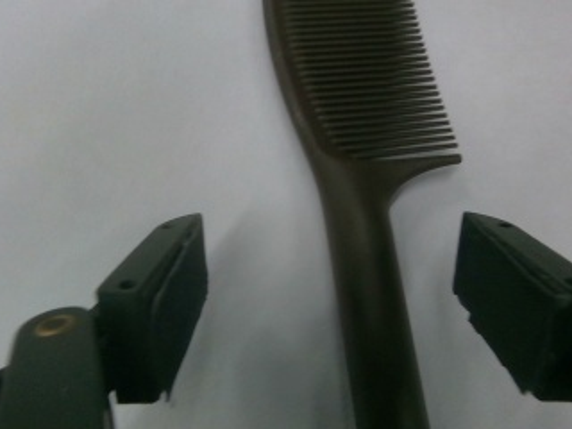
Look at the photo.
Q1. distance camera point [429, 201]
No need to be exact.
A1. Around 0.13m.

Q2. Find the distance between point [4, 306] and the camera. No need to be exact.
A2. Around 0.12m.

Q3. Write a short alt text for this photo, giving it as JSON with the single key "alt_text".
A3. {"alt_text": "A dark comb with a handle lying on a pale surface between two black gripper fingers"}

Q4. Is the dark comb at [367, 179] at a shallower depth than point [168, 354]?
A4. No.

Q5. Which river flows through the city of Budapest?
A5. the Danube

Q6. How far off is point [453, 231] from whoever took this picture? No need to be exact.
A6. The camera is 0.12m from point [453, 231].

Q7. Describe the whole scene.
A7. A dark comb with fine teeth and a smooth handle lies on a plain, pale surface. The black fingers of a gripper reach in from the left and right, on either side of the handle. The comb runs off the top and bottom of the picture.

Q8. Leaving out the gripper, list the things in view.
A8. a dark comb, a pale surface

